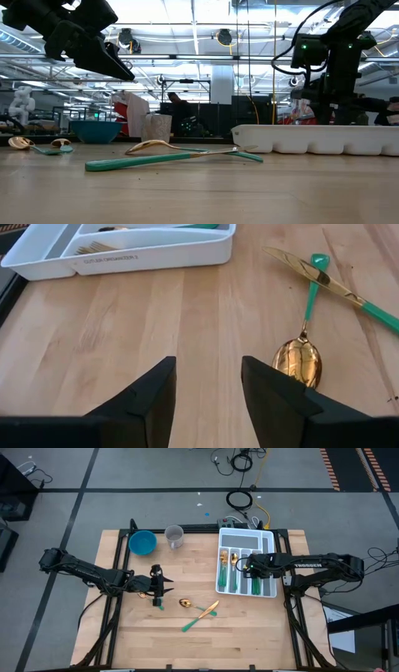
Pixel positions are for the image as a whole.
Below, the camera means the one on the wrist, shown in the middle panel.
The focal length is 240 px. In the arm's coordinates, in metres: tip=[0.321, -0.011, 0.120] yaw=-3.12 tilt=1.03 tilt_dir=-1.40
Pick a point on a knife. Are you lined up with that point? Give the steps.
Knife: pixel (321, 278)
Spot straight below the gripper: (236, 438)
Gap right in the image ~ 0.110 m
Gap up in the image ~ 0.151 m
Image right, in the arm's axes = (cos(yaw), sin(yaw)) = (cos(-3.12), sin(-3.12)) = (-1.000, -0.022)
Image up, in the arm's axes = (-sin(yaw), cos(yaw)) = (0.022, -1.000)
Move = gap right * image right + gap up * image up = 0.110 * (-1.000, -0.022) + 0.151 * (0.022, -1.000) = (-0.107, -0.153) m
Goal = tip + move = (0.321, -0.011) + (-0.107, -0.153) = (0.214, -0.164) m
Distance to move = sqrt((-0.107)**2 + (-0.153)**2) = 0.187 m
Lined up (within 0.02 m)? 0.187 >= 0.02, so no
